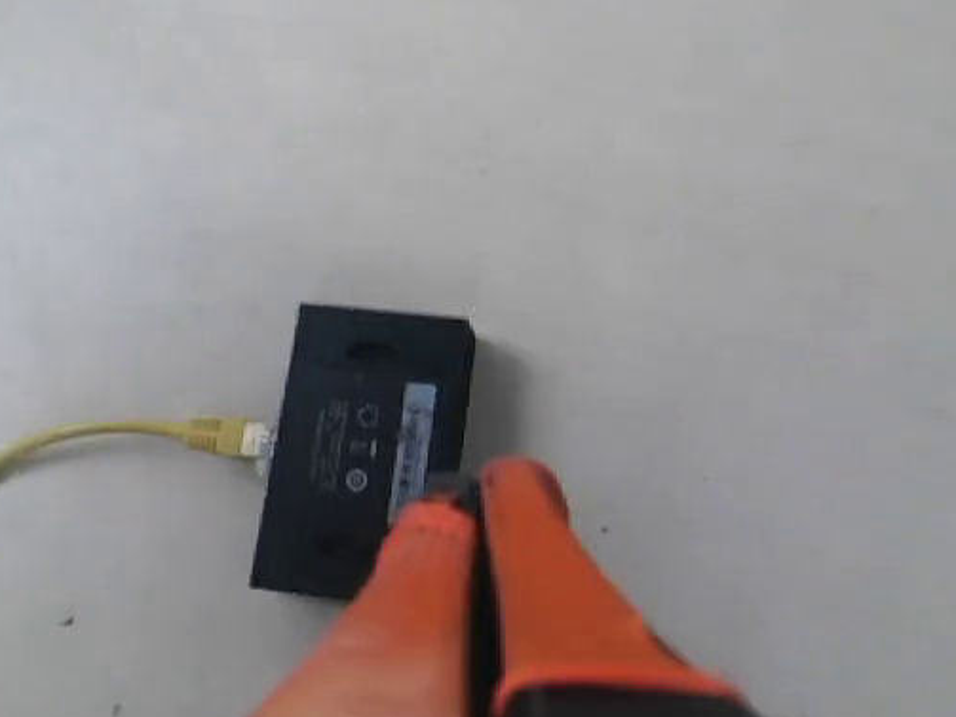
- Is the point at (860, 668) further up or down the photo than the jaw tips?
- down
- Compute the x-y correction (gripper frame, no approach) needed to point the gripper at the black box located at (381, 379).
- left by 2.7 cm; down by 4.6 cm
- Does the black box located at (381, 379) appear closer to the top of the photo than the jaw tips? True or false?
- true
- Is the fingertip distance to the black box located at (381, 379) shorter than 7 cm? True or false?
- false
